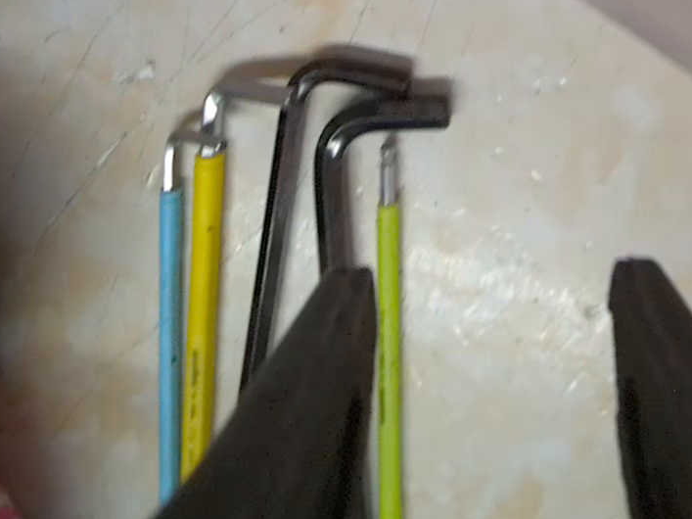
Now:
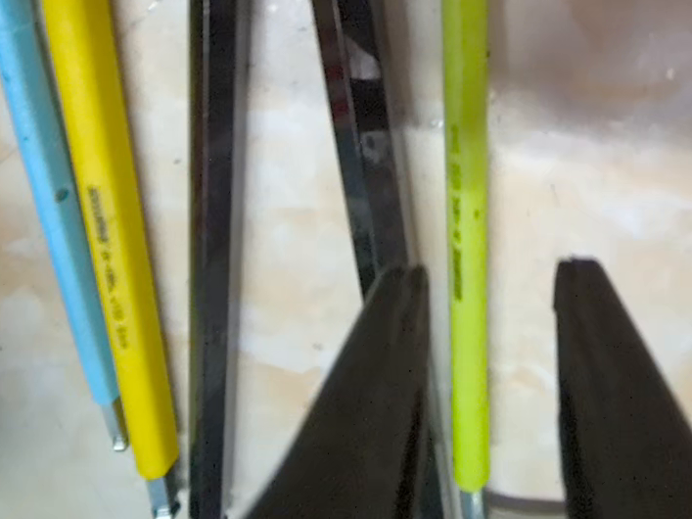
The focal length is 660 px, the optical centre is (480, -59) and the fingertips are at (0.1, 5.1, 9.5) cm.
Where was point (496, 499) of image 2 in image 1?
out of view
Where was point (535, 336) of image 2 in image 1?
[427, 461]
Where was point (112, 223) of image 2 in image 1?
[200, 374]
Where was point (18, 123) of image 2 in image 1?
[162, 312]
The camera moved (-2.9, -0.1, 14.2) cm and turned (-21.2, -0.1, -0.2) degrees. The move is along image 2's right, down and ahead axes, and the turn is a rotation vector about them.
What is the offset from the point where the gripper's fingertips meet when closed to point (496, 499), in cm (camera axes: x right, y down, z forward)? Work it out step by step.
Match in image 1: out of view, so can't triangulate
Depth ≈ 15.4 cm
Right of the camera ≈ 0.4 cm
Down from the camera ≈ 12.2 cm
From the fingertips = (right, down, depth) − fingertips = (0.4, 12.2, 15.4) − (0.1, 5.1, 9.5) = (0.3, 7.1, 5.9) cm
Would closing now pinch that exact spot? no
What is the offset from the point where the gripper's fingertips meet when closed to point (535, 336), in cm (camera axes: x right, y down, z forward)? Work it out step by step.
Match in image 1: (427, 461)
Lens distortion: small, but non-square pixels can throw off triangulation
Depth ≈ 13.5 cm
Right of the camera ≈ 1.1 cm
Down from the camera ≈ 7.5 cm
From the fingertips = (right, down, depth) − fingertips = (1.1, 7.5, 13.5) − (0.1, 5.1, 9.5) = (1.0, 2.4, 4.0) cm
Would closing now pinch that exact spot? no
